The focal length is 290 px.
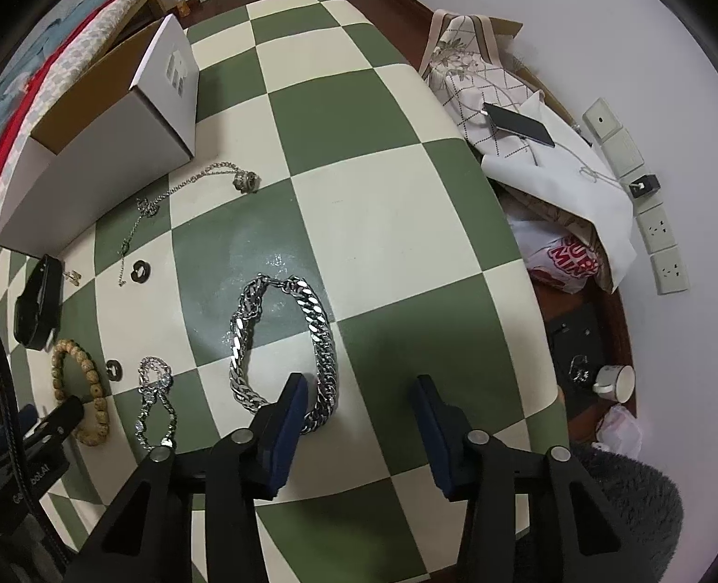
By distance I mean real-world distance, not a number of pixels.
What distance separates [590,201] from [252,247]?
49.6cm

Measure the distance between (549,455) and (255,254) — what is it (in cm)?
14.9

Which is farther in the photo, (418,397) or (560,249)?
(560,249)

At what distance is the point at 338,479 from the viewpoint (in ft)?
0.39

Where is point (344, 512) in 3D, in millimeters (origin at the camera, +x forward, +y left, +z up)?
(115, 8, -113)

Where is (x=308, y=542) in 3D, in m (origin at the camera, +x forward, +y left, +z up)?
(0.111, 0.028, -0.137)

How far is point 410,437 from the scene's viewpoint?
0.12m

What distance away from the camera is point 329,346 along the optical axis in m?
0.13

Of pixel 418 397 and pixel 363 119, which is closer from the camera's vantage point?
pixel 418 397

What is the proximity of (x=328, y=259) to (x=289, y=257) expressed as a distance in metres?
0.02

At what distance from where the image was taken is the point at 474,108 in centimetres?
44.5

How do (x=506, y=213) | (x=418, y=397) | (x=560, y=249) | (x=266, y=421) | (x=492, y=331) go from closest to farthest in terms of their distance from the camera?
(x=266, y=421)
(x=418, y=397)
(x=492, y=331)
(x=560, y=249)
(x=506, y=213)

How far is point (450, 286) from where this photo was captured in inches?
5.30

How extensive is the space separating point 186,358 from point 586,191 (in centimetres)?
56.5

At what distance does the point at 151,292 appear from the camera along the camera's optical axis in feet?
0.44

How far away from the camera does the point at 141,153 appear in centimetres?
11.8

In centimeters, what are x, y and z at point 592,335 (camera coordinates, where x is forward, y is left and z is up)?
(54.7, -59.7, -10.2)

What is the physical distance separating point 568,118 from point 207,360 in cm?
80.2

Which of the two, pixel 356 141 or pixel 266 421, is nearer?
pixel 266 421

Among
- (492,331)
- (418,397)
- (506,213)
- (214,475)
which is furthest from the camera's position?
(506,213)

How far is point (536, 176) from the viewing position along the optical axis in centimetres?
38.4

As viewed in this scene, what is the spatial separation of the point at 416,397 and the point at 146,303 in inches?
6.01

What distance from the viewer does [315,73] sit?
160mm
